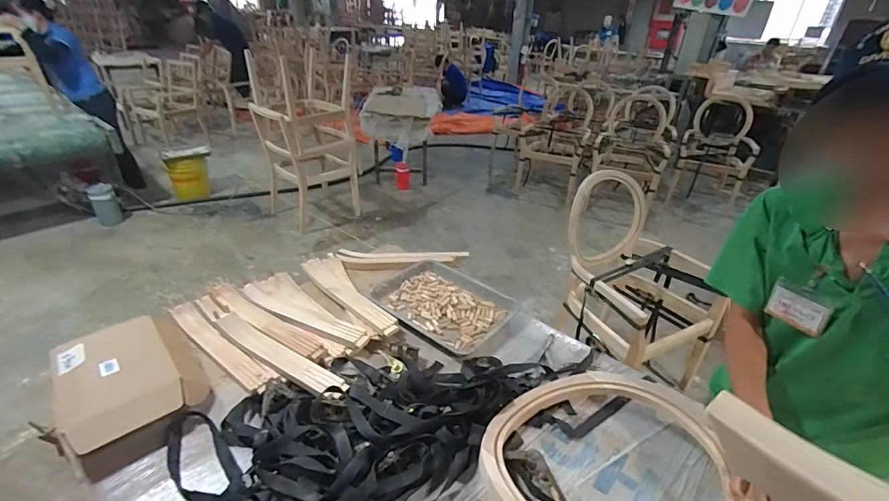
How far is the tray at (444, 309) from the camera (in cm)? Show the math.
Edges: (390, 277), (494, 339)
True span ≈ 36.2 cm
Apparent span = √((494 − 390)² + (339 − 277)²) = 121 px
Focal length ≈ 420 px
Distance = focal length × true span / apparent span = 420 × 36.2 / 121 = 125.7 cm
